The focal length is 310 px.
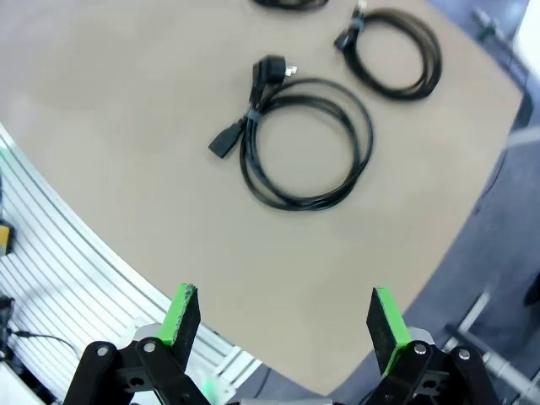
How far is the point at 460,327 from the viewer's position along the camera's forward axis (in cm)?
128.9

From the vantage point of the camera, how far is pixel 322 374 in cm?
38.2

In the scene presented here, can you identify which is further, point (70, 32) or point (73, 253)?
point (73, 253)

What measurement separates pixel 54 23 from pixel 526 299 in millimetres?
2278

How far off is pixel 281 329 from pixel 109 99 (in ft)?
1.310

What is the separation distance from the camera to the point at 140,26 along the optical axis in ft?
1.235

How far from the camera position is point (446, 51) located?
1.219 feet

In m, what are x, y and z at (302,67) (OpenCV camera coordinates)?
(0.042, -0.187, 0.375)

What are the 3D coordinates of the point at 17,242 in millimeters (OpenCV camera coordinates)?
(-593, 79, 536)

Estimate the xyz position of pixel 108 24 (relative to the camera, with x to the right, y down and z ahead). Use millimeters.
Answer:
(-259, -294, 377)

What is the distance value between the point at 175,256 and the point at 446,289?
138.5 centimetres

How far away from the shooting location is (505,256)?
127.0 cm

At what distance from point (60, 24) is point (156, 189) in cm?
37.7

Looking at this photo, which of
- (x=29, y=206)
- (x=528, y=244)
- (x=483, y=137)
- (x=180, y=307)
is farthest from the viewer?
(x=528, y=244)

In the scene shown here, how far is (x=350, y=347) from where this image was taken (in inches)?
14.97

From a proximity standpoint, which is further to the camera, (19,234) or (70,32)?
(19,234)

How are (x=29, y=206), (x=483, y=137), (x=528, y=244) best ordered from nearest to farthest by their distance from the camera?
(x=483, y=137) → (x=29, y=206) → (x=528, y=244)

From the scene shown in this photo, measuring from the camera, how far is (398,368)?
3.27 inches

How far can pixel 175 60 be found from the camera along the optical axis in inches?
14.82

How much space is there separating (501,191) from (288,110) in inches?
57.31

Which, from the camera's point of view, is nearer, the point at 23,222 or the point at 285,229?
the point at 285,229

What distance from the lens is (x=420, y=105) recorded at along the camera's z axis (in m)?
0.373

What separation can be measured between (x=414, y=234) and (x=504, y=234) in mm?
1367
